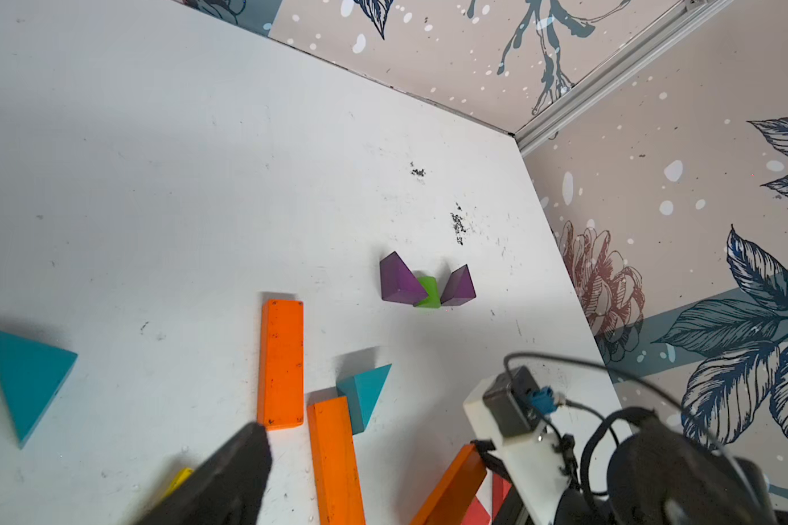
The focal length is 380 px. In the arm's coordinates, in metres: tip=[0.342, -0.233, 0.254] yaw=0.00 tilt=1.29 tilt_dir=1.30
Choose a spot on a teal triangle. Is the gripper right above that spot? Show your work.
Teal triangle: pixel (33, 366)
Spot straight below the gripper: (175, 519)
Gap right in the image ≈ -0.096 m
Gap up in the image ≈ 0.051 m
Image right, in the arm's axes = (cos(yaw), sin(yaw)) = (cos(0.00), sin(0.00)) = (1.000, 0.000)
Image up, in the arm's axes = (-sin(yaw), cos(yaw)) = (0.000, 1.000)
Move = gap right × image right + gap up × image up = -0.096 × (1.000, 0.000) + 0.051 × (0.000, 1.000) = (-0.096, 0.051) m
Target = tip + move = (0.342, -0.233) + (-0.096, 0.051) = (0.246, -0.182) m
Length of the move = √((-0.096)² + 0.051²) = 0.109 m
Lined up (within 0.02 m)? 0.109 ≥ 0.02, so no
